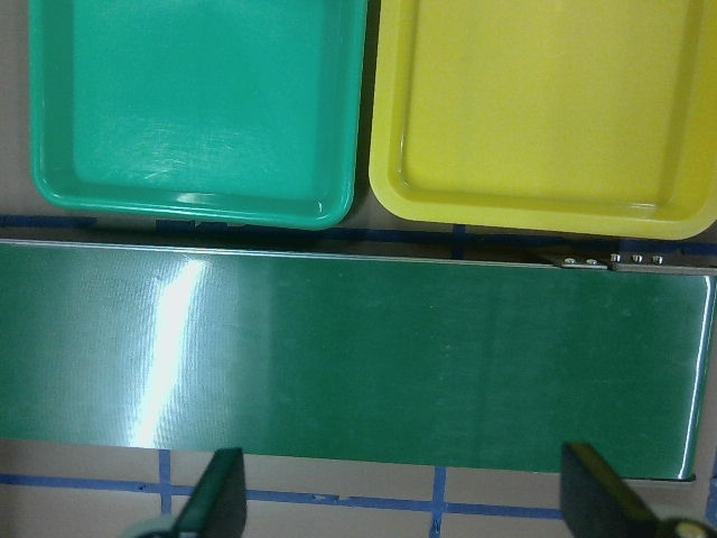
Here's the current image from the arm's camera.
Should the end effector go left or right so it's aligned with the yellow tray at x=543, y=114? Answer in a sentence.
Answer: Relative to my fingers, the yellow tray at x=543, y=114 is on my right.
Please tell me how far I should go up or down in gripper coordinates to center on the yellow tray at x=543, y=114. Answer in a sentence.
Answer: The gripper's vertical error to the yellow tray at x=543, y=114, expressed in its own frame, is 0.149m up.
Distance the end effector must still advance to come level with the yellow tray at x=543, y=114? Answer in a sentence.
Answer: The remaining forward travel before the fingers are even with the yellow tray at x=543, y=114 is 0.259m.
